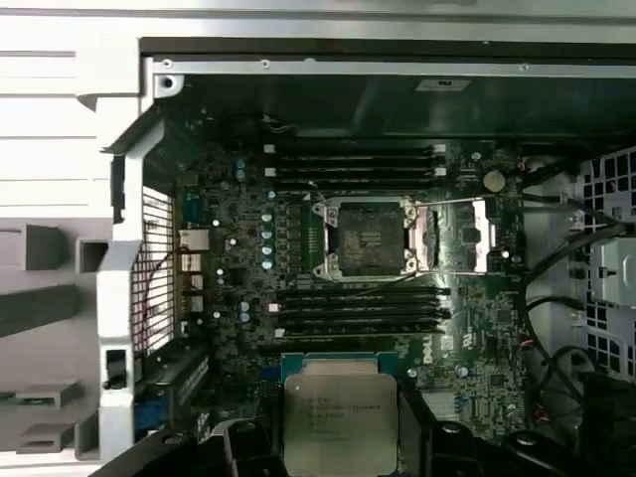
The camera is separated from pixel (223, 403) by 13.5 inches.
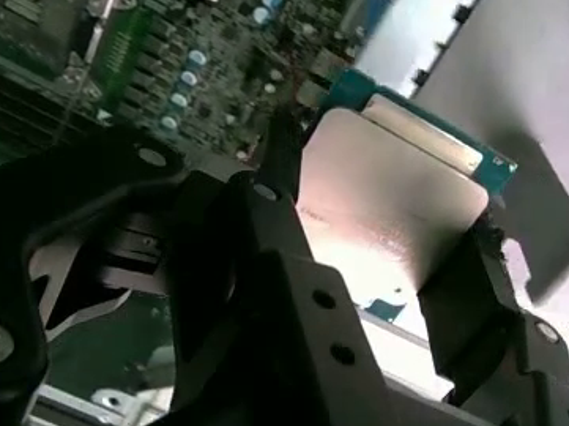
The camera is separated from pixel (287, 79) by 13.2 inches.
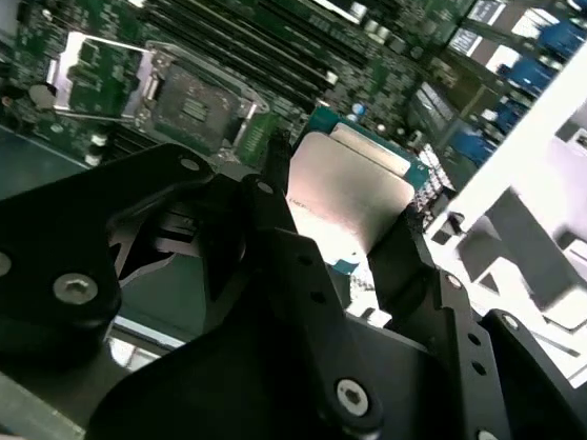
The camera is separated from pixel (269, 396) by 2.6 inches.
